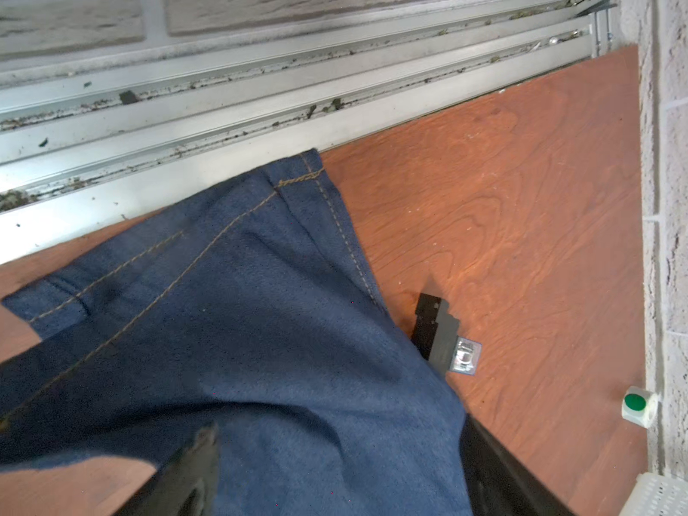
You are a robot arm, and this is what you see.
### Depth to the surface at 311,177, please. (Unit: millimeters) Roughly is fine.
179 millimetres or so.

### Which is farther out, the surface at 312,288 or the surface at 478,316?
The surface at 478,316 is farther.

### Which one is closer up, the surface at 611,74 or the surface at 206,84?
The surface at 206,84 sits closer.

